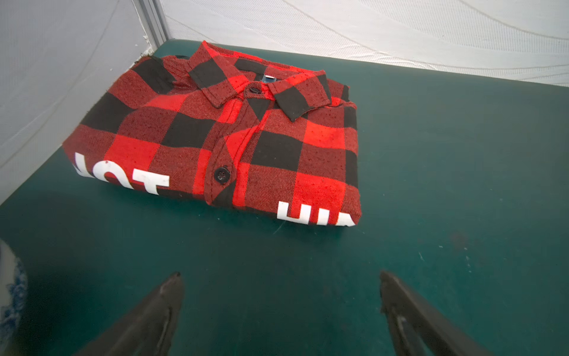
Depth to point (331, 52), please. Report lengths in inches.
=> Measured from the camera, point (331, 52) is 14.4 inches away.
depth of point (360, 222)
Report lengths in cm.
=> In camera coordinates, point (360, 222) has a depth of 18.0 centimeters.
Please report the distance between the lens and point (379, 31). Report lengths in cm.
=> Seen from the camera, point (379, 31) lies at a depth of 33.4 centimeters.
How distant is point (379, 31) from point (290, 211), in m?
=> The real-world distance between point (290, 211) and point (379, 31) is approximately 0.346 meters.
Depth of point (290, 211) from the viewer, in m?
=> Point (290, 211) sits 0.155 meters from the camera.
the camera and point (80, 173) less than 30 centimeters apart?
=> yes
